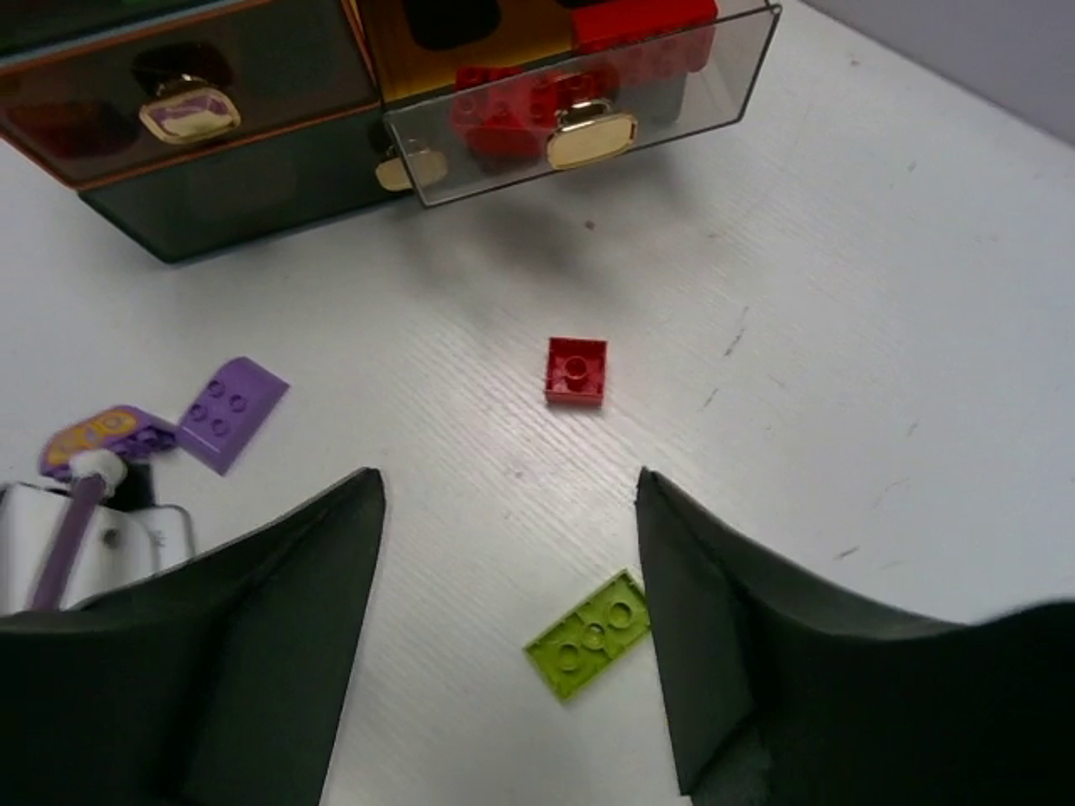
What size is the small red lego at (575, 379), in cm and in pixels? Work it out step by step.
Physical size ≈ 3.5 cm
Endpoints: (574, 403), (578, 339)
Apparent size = √((578 − 574)² + (403 − 339)²) = 64 px
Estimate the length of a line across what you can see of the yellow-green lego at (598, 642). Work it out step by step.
Physical size ≈ 3.1 cm
Endpoints: (572, 609), (613, 661)
Apparent size = √((613 − 572)² + (661 − 609)²) = 66 px
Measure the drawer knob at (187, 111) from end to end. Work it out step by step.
Physical size ≈ 3.8 cm
Endpoints: (150, 130), (223, 93)
Apparent size = √((223 − 150)² + (130 − 93)²) = 82 px
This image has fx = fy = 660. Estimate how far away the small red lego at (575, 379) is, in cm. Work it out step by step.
Depth = focal length × physical size ÷ apparent size = 660 × 3.5 ÷ 64 = 36.1 cm
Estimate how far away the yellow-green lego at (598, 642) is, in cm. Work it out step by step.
Depth = focal length × physical size ÷ apparent size = 660 × 3.1 ÷ 66 = 31.0 cm
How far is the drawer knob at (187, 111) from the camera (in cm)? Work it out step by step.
Depth = focal length × physical size ÷ apparent size = 660 × 3.8 ÷ 82 = 30.6 cm
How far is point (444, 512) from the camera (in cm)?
35.7
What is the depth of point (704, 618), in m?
0.095
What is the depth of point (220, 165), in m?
0.332
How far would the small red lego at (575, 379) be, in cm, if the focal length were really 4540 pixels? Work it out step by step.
Depth = focal length × physical size ÷ apparent size = 4540 × 3.5 ÷ 64 = 248.3 cm
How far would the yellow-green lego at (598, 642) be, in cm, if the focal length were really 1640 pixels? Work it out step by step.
Depth = focal length × physical size ÷ apparent size = 1640 × 3.1 ÷ 66 = 77.0 cm
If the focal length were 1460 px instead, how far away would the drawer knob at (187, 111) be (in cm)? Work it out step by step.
Depth = focal length × physical size ÷ apparent size = 1460 × 3.8 ÷ 82 = 67.7 cm
